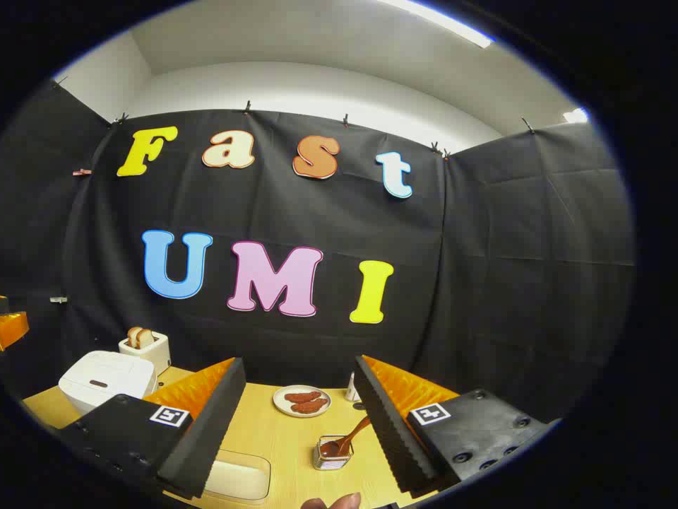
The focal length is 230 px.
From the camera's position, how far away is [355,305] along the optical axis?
0.92 meters

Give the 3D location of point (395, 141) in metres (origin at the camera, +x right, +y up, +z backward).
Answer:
(0.370, 0.755, -1.174)

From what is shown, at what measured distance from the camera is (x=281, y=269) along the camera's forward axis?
839mm

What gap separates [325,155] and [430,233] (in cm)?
67.5

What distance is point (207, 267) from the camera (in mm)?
757

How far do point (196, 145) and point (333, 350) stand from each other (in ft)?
3.95

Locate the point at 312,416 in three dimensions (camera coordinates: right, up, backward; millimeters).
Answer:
(-51, -553, -518)

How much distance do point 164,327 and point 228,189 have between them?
71.4cm

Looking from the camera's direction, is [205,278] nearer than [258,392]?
No

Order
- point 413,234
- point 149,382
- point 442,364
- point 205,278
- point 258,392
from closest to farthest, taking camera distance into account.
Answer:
point 149,382 < point 258,392 < point 205,278 < point 442,364 < point 413,234

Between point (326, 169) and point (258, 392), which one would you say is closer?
point (258, 392)

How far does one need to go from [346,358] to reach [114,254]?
115.6cm

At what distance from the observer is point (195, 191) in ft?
2.49

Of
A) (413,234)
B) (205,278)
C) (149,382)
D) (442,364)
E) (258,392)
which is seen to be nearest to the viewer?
(149,382)

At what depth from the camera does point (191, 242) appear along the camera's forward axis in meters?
0.74

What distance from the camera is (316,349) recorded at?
850mm

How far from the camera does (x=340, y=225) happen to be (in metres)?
0.94

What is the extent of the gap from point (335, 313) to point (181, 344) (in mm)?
669

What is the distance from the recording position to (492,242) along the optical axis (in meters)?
0.85

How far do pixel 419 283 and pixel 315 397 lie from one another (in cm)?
73.2

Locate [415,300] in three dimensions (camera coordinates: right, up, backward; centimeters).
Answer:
(37.4, -24.1, -102.5)

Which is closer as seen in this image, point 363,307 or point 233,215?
point 233,215

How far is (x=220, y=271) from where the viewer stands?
77.1cm
